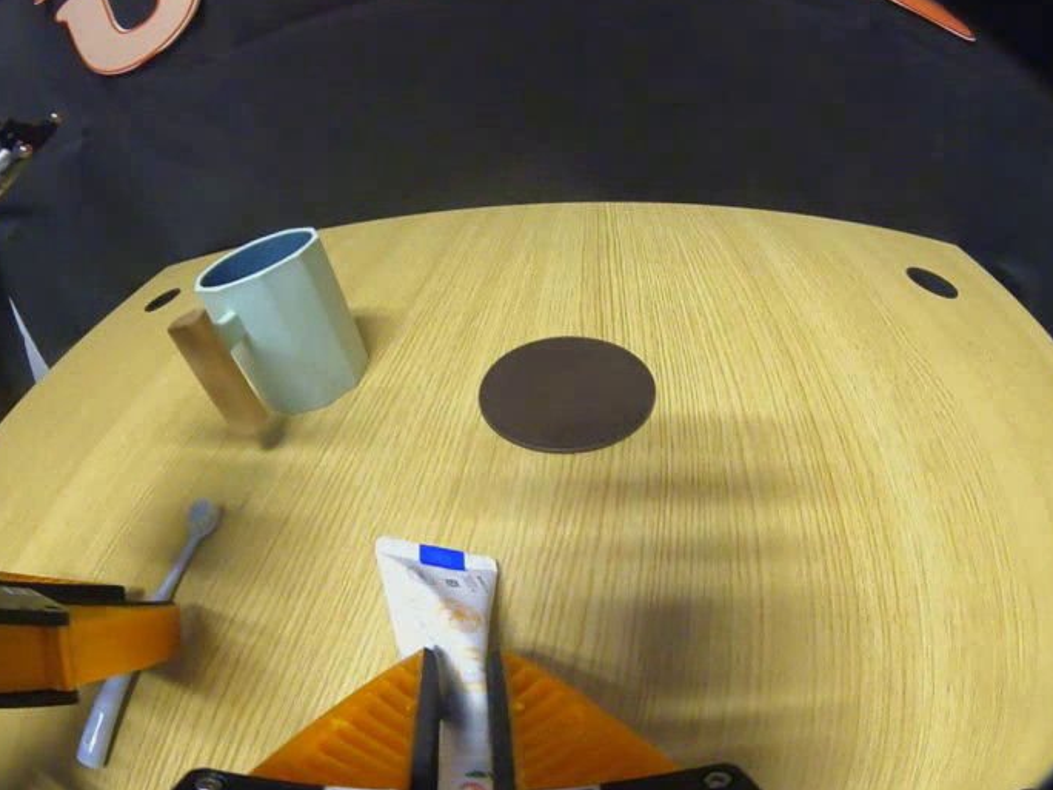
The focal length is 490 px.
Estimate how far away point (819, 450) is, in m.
0.184
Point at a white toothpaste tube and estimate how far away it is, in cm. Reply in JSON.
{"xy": [447, 584], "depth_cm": 15.8}
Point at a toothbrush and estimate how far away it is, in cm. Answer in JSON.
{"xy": [99, 733], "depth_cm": 14.2}
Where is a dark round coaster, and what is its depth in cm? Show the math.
Position in the image: (564, 391)
Endpoints: (479, 395), (655, 395)
Apparent size = 655 - 479 = 176 px
Real size ≈ 9.1 cm
Distance from the camera = focal length × real size / apparent size = 490 × 9.1 / 176 = 25.3 cm
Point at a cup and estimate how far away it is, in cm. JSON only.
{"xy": [270, 341], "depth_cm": 24.4}
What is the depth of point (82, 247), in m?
0.564
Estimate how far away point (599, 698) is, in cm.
14.0
